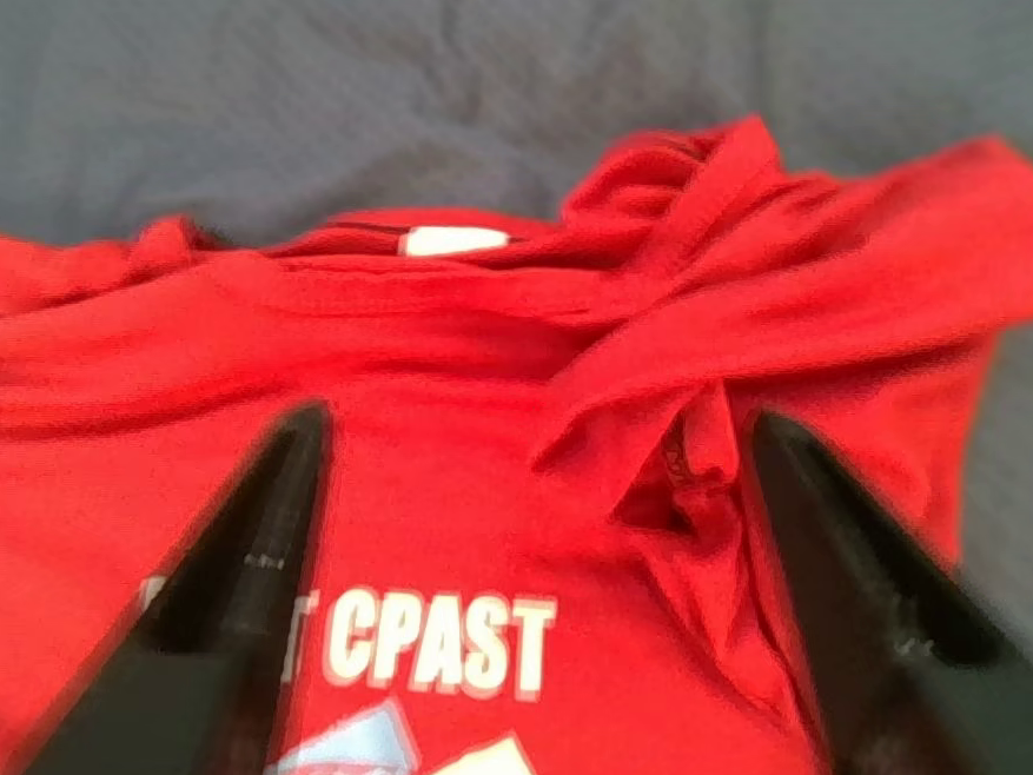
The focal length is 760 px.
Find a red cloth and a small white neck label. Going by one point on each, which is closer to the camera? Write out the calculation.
Red cloth: at (4, 395), depth ≈ 26.3 cm
Small white neck label: at (428, 239), depth ≈ 23.8 cm
Compare the depths: 23.8 < 26.3
Answer: small white neck label
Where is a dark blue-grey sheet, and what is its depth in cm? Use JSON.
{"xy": [57, 118], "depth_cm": 29.9}
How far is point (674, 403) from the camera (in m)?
0.18
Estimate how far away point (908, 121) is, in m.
0.23
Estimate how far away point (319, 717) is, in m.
0.23
